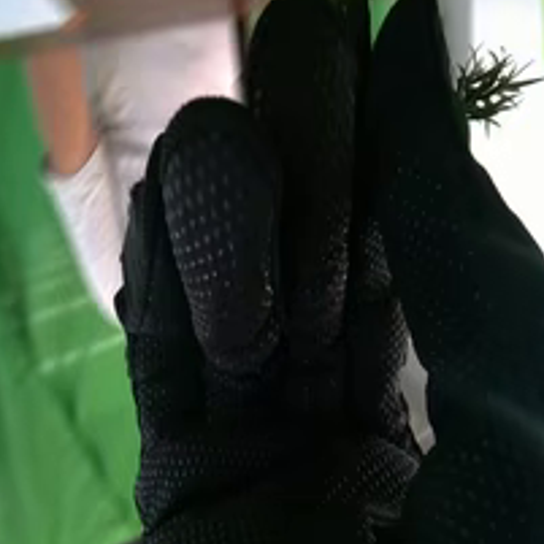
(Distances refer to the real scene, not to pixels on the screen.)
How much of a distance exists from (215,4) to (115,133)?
392 millimetres

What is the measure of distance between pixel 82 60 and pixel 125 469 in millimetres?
1072

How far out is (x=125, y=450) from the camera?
1.321 meters

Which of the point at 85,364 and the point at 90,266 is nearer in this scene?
the point at 90,266

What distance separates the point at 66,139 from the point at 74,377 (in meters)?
0.848

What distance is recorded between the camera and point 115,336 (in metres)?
1.266

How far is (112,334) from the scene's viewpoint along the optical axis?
1.262m

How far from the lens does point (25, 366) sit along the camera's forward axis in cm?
114.8

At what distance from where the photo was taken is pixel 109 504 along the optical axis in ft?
4.302

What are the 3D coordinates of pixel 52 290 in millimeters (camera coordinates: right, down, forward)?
(-833, 40, 1158)

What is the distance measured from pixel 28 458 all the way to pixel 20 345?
10.21 inches

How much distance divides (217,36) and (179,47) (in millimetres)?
77

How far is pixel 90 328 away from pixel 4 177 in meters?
0.413

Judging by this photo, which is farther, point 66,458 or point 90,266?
point 66,458

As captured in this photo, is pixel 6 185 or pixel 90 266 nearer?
pixel 90 266

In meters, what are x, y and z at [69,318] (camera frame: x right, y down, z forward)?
(-0.791, 0.101, 1.190)

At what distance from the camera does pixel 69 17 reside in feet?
0.933

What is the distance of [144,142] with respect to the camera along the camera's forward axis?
2.109 ft

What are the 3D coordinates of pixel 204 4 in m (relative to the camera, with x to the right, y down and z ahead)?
(-0.074, -0.164, 0.328)

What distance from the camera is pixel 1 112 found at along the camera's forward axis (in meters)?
1.027

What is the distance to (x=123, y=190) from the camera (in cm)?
65.9
